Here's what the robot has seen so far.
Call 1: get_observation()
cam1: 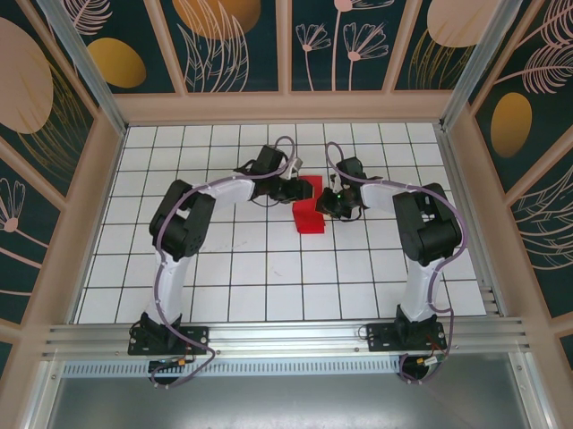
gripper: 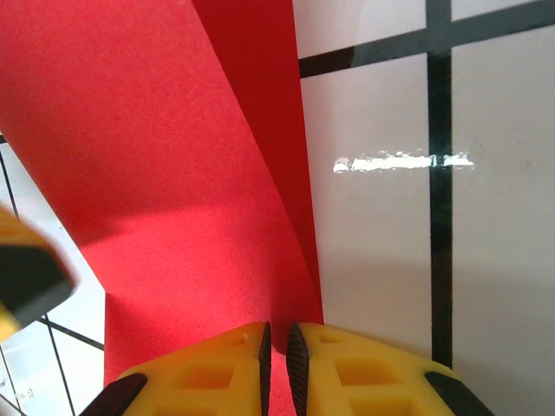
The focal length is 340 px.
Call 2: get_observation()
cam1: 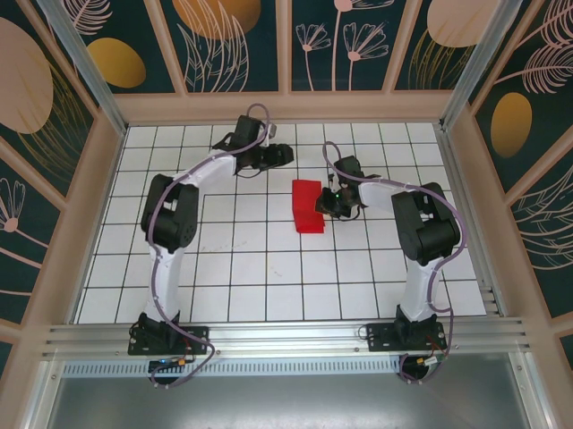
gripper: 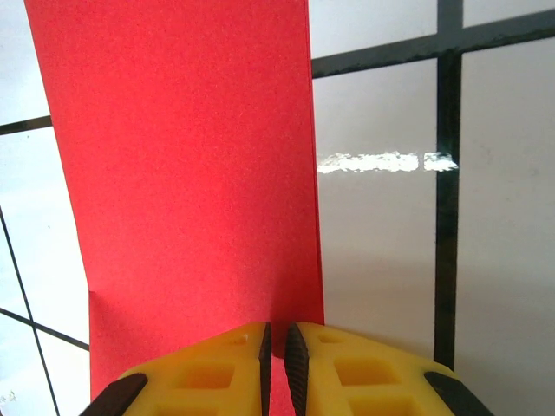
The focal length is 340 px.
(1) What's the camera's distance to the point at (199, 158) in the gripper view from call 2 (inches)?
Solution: 3.7 inches
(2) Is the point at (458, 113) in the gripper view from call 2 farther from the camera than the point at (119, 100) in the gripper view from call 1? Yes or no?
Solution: no
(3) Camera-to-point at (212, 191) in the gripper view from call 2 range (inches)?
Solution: 3.7 inches
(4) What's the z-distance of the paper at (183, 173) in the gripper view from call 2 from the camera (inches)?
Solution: 3.8 inches
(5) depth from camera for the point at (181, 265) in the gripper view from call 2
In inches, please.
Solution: 4.2 inches
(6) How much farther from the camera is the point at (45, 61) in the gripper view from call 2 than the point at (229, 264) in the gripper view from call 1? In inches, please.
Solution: 0.8 inches
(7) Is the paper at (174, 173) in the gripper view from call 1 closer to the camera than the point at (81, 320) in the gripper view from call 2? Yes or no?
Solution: yes
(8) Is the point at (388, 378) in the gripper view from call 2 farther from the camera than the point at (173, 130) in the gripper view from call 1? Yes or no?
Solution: no
